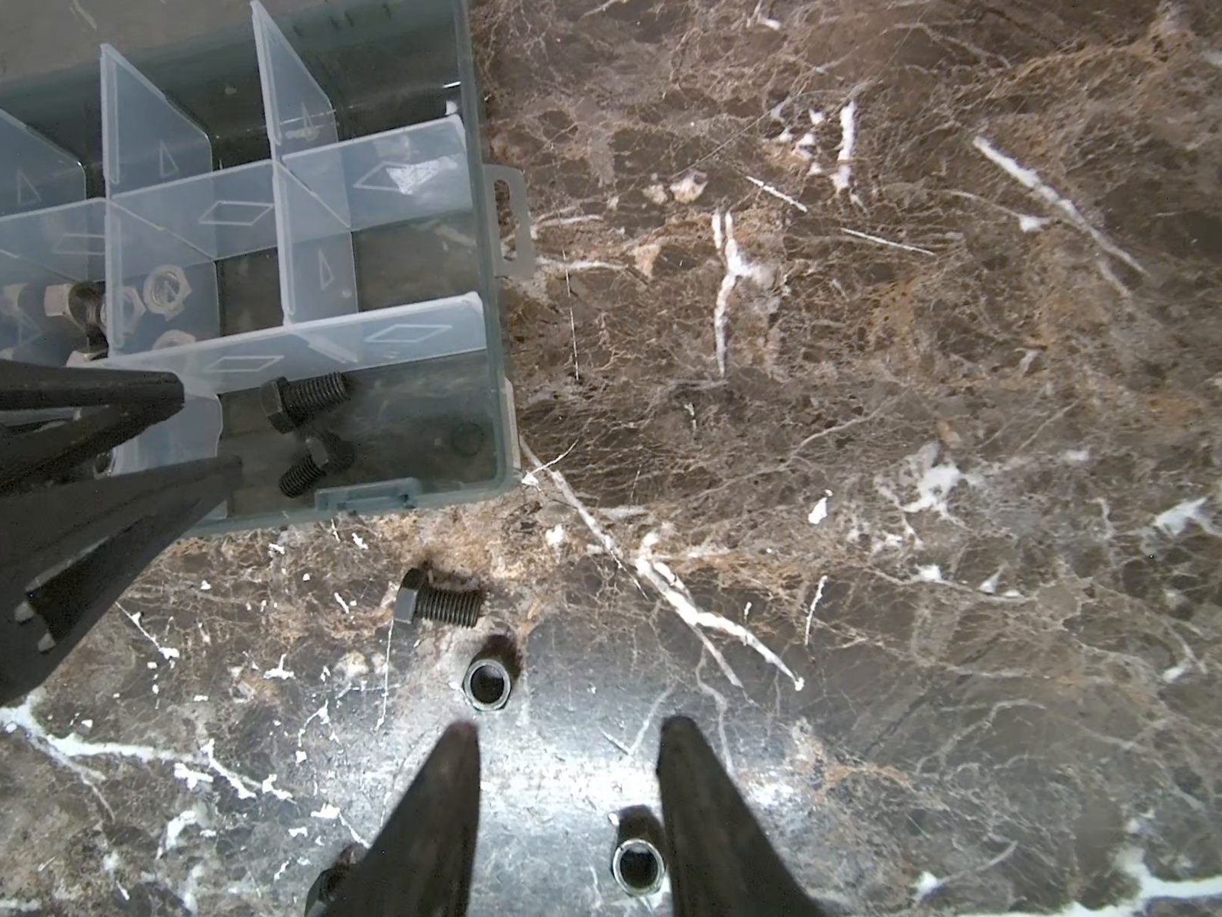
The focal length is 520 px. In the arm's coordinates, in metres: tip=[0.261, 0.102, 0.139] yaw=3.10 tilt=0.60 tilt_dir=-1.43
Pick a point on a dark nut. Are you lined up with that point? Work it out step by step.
Dark nut: at (637, 865)
Where the gripper would land if lowered straight down: (608, 620)
Offset right in the image ~ 0.012 m
Offset up in the image ~ -0.088 m
Image right, in the arm's axes = (cos(yaw), sin(yaw)) = (cos(3.10), sin(3.10)) = (-0.999, 0.042)
Image up, in the arm's axes = (-sin(yaw), cos(yaw)) = (-0.042, -0.999)
Move = offset right * image right + offset up * image up = 0.012 * (-0.999, 0.042) + (-0.088) * (-0.042, -0.999) = (-0.008, 0.088) m
Target = tip + move = (0.261, 0.102) + (-0.008, 0.088) = (0.253, 0.190) m
Distance to move = sqrt((-0.008)**2 + 0.088**2) = 0.088 m
Lined up (within 0.02 m)? 0.088 >= 0.02, so no
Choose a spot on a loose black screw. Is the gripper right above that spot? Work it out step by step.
Loose black screw: at (439, 607)
Where the gripper would land if lowered straight down: (608, 620)
Offset right in the image ~ -0.071 m
Offset up in the image ~ 0.006 m
Image right, in the arm's axes = (cos(yaw), sin(yaw)) = (cos(3.10), sin(3.10)) = (-0.999, 0.042)
Image up, in the arm's axes = (-sin(yaw), cos(yaw)) = (-0.042, -0.999)
Move = offset right * image right + offset up * image up = -0.071 * (-0.999, 0.042) + 0.006 * (-0.042, -0.999) = (0.071, -0.009) m
Target = tip + move = (0.261, 0.102) + (0.071, -0.009) = (0.332, 0.093) m
Distance to move = sqrt(0.071**2 + (-0.009)**2) = 0.072 m
Lined up (within 0.02 m)? 0.072 >= 0.02, so no
